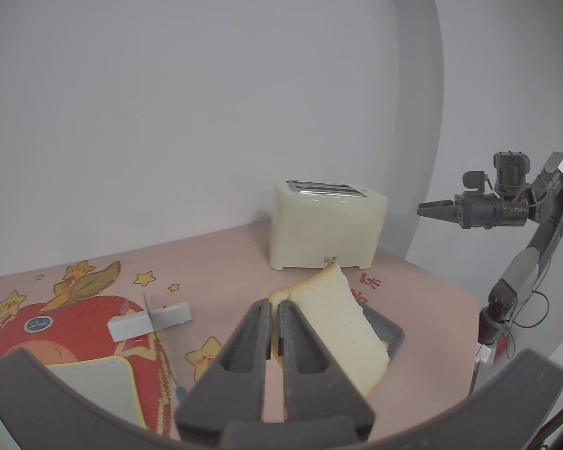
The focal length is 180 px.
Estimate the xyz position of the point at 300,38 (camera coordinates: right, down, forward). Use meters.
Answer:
(0.057, -0.486, 0.354)

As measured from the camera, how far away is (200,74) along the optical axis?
27.2 cm

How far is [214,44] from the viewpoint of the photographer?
0.822ft

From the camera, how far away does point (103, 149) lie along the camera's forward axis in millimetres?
227

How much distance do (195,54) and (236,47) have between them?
9.3cm

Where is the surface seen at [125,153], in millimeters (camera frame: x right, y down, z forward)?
(-286, -127, 262)

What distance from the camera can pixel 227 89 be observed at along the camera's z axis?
1.082 ft

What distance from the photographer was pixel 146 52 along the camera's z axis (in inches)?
7.26

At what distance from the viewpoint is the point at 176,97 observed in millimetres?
271

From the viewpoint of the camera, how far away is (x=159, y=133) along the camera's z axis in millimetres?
289

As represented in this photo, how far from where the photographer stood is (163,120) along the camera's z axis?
28.0 cm
